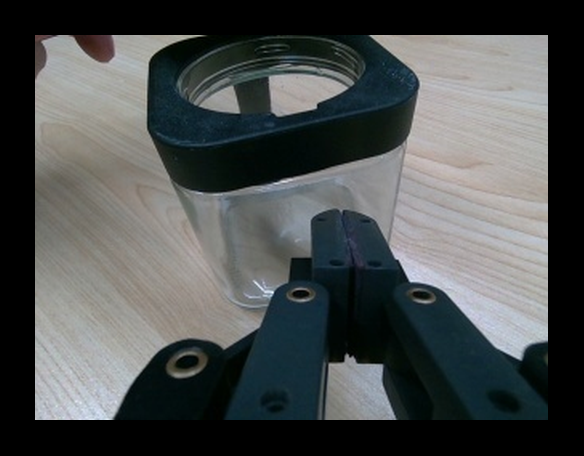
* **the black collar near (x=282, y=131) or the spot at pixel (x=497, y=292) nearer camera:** the black collar near (x=282, y=131)
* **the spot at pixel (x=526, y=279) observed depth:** 138 mm
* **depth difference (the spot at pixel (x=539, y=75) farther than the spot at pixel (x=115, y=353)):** 115 mm
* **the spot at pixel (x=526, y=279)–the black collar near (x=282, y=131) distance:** 120 mm
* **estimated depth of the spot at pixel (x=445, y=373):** 51 mm
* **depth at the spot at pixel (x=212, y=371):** 57 mm
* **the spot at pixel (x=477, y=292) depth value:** 137 mm
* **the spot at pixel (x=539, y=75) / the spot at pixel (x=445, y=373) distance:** 294 mm
